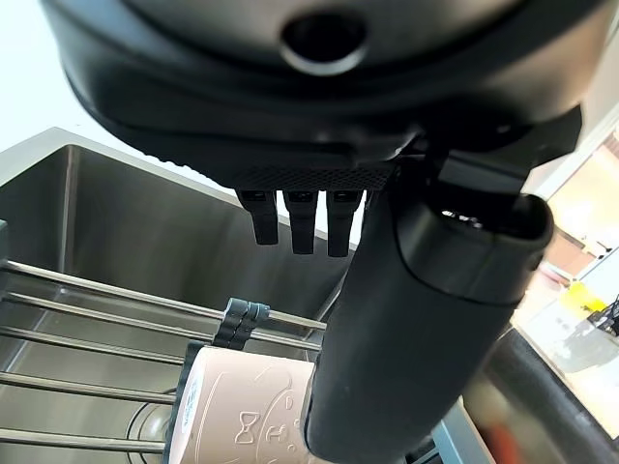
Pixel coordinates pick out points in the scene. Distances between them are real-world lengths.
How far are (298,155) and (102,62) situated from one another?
1.32 inches

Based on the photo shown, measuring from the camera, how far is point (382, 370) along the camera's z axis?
0.244ft

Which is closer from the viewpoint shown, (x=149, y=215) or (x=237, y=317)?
(x=237, y=317)

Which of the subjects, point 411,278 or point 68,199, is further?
point 68,199

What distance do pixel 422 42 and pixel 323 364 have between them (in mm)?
87

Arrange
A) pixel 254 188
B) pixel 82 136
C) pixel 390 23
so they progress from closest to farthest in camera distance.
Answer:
pixel 390 23, pixel 254 188, pixel 82 136

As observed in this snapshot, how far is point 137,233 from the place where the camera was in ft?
1.187

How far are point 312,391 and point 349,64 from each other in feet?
0.336

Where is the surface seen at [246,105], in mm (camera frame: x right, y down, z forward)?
(-13, -22, 47)

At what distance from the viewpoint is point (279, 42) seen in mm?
41

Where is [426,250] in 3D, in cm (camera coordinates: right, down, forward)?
(2.0, 0.1, 5.6)

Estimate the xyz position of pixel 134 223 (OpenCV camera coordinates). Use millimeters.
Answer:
(-231, -27, 356)

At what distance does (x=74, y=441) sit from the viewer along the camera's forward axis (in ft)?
0.550

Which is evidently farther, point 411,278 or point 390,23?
point 411,278

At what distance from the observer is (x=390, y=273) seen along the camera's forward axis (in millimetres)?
63

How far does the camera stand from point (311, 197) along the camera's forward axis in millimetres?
124

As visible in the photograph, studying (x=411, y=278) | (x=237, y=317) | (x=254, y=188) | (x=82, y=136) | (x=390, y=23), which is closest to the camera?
(x=390, y=23)

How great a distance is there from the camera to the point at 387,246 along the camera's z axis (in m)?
0.063

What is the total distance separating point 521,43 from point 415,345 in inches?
2.29

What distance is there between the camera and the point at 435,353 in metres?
0.067

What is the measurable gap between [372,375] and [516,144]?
0.061 m

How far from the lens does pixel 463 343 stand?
0.211ft

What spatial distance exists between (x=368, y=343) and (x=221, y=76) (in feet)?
0.208
